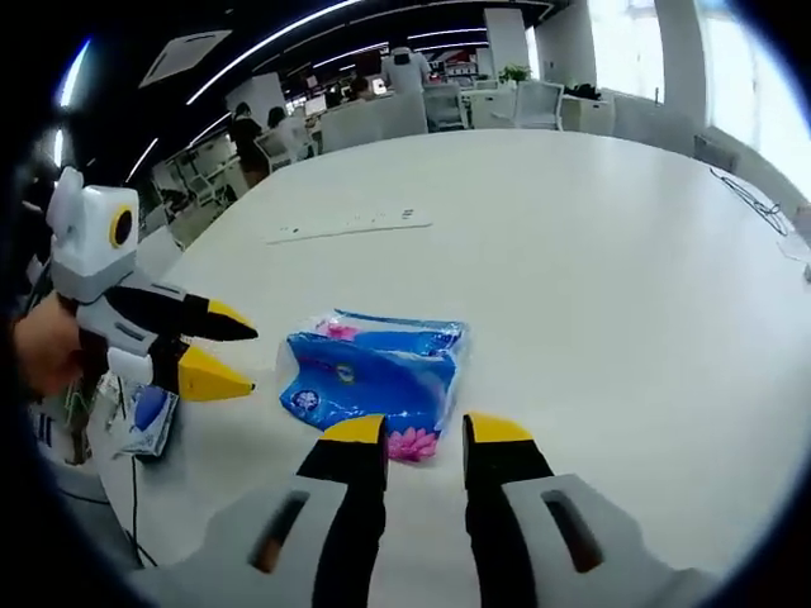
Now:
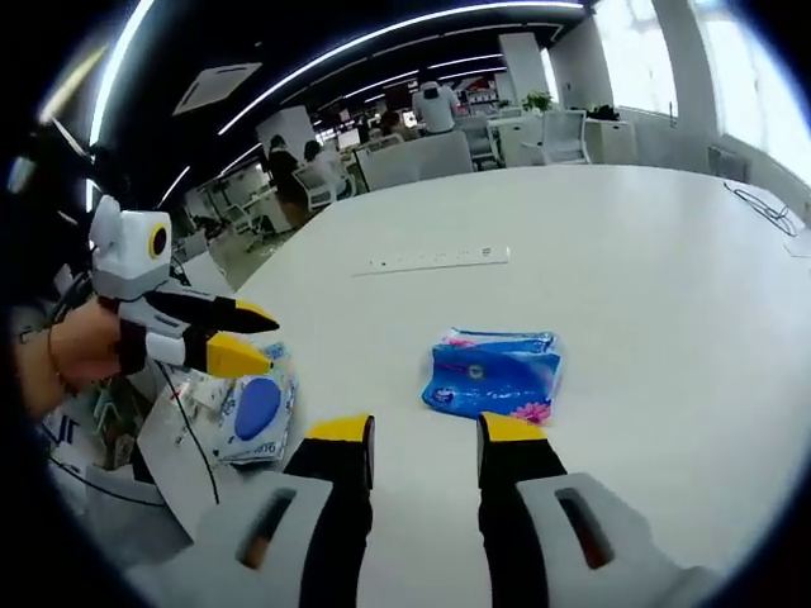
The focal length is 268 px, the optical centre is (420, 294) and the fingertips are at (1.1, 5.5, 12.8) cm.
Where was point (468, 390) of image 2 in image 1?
[336, 397]
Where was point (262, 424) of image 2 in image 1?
[151, 417]
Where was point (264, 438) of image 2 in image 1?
[149, 431]
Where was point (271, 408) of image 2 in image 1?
[159, 402]
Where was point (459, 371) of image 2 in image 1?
[325, 370]
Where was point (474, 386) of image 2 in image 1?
[344, 393]
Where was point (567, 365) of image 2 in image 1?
[468, 370]
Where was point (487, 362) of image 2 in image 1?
[357, 363]
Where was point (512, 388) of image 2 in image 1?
[391, 401]
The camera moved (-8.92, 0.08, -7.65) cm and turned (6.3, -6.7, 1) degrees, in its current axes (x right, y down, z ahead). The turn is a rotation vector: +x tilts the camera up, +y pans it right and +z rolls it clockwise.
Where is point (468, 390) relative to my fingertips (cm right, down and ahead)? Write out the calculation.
Match in image 1: (336, 397)
Lens distortion: too large to triangulate
Depth by eye ≈ 25.5 cm
Right of the camera ≈ 4.9 cm
Down from the camera ≈ 9.7 cm
Offset = (right, down, depth) − fingertips = (4.9, 9.7, 25.5) − (1.1, 5.5, 12.8) = (3.8, 4.2, 12.7) cm
Between the fingers? no
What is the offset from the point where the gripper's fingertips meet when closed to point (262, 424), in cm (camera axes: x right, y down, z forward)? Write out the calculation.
Match in image 1: (151, 417)
Lens distortion: too large to triangulate
Depth by eye ≈ 25.4 cm
Right of the camera ≈ -19.0 cm
Down from the camera ≈ 15.8 cm
Offset = (right, down, depth) − fingertips = (-19.0, 15.8, 25.4) − (1.1, 5.5, 12.8) = (-20.1, 10.3, 12.6) cm
Between the fingers? no
